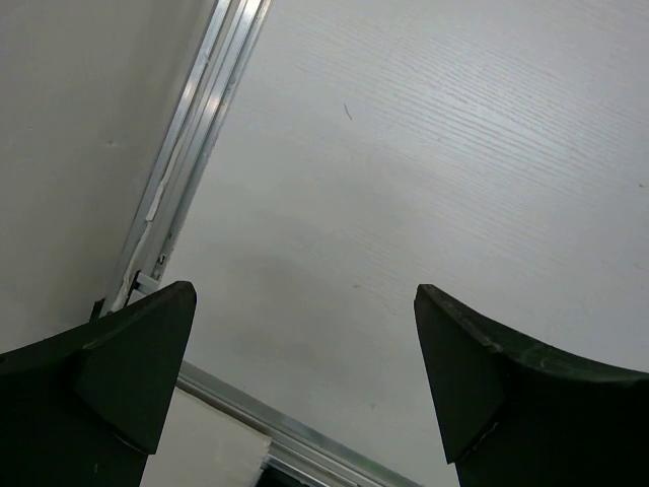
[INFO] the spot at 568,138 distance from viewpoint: 287 millimetres
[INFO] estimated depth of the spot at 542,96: 286 millimetres
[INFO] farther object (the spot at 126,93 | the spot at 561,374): the spot at 126,93
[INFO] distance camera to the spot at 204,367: 358 millimetres
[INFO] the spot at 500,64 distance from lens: 288 millimetres
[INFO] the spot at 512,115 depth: 291 millimetres
